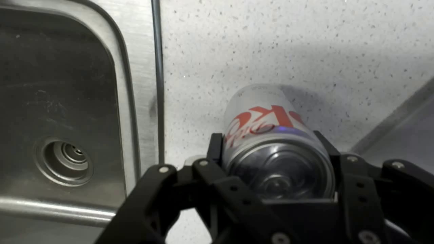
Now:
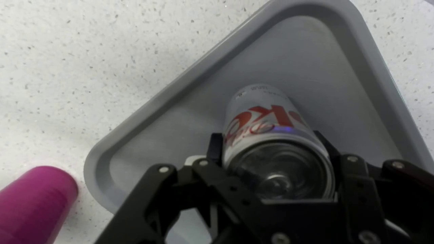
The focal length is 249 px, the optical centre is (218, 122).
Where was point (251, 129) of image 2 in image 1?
moved
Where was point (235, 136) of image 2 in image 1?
moved
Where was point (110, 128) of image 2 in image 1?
hidden
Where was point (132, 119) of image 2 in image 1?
hidden
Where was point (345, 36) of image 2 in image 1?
out of view
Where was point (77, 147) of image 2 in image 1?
hidden
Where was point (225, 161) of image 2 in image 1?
moved
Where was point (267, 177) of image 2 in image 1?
moved
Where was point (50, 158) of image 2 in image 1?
hidden
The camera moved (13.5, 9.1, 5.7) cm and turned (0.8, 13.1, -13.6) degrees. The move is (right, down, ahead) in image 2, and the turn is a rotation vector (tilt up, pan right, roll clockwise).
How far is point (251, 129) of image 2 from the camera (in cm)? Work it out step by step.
Same point in image 1: it moved, so can't triangulate
Depth by eye ~ 13.5 cm
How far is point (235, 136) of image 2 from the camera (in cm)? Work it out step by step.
Same point in image 1: it moved, so can't triangulate
Depth by eye ~ 14.1 cm
